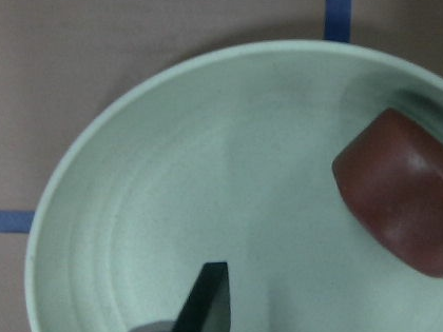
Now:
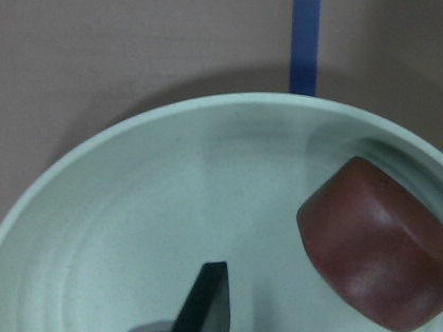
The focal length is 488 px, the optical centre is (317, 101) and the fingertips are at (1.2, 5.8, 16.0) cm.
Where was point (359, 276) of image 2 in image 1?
[395, 219]
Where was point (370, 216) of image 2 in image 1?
[405, 161]
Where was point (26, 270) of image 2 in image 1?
[77, 219]
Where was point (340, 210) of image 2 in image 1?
[375, 156]
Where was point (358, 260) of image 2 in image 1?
[393, 204]
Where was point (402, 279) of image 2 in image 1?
[437, 222]
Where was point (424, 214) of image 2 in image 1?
out of view
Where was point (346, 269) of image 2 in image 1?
[382, 213]
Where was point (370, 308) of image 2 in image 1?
[406, 251]
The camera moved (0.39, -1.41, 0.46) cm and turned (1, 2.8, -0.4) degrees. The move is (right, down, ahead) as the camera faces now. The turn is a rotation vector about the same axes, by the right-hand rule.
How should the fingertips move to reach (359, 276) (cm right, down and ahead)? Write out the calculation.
Match in image 1: (395, 219)
Lens distortion: small
Without the rotation = (395, 219) rotated by (-1, -2.8, 0.4) degrees = (370, 228)
Shift in y = 228 − 276 = -48 px
Pixels from centre = 228 − 101 = 127 px
Depth = (focal length × move down − pixels from centre × move ahead) / shift = (488 × (-1.41) − 127 × 0.46) / (-48) = (-688.08 − 58.42) / (-48) = -746.5 / (-48) = 15.6 cm
Right of the camera = (x − centre x) × depth / focal length = (359 − 317) × 15.6 / 488 = 1.3 cm
Down from the camera = (y − centre y) × depth / focal length = (276 − 101) × 15.6 / 488 = 5.6 cm
Offset = (right, down, depth) − fingertips = (1.3, 5.6, 15.6) − (1.2, 5.8, 16.0) = (0.1, -0.2, -0.4) cm
Is that point where the fingertips would close? yes
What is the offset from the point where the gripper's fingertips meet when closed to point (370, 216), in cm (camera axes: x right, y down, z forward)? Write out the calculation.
Match in image 1: (405, 161)
Lens distortion: small
Without the rotation = (405, 161) rotated by (-1, -2.8, 0.4) degrees = (380, 170)
Shift in y = 170 − 216 = -46 px
Pixels from centre = 170 − 101 = 69 px
Depth = (focal length × move down − pixels from centre × move ahead) / shift = (488 × (-1.41) − 69 × 0.46) / (-46) = (-688.08 − 31.74) / (-46) = -719.82 / (-46) = 15.6 cm
Right of the camera = (x − centre x) × depth / focal length = (370 − 317) × 15.6 / 488 = 1.7 cm
Down from the camera = (y − centre y) × depth / focal length = (216 − 101) × 15.6 / 488 = 3.7 cm
Offset = (right, down, depth) − fingertips = (1.7, 3.7, 15.6) − (1.2, 5.8, 16.0) = (0.5, -2.1, -0.4) cm
Is that point where the fingertips would close? no
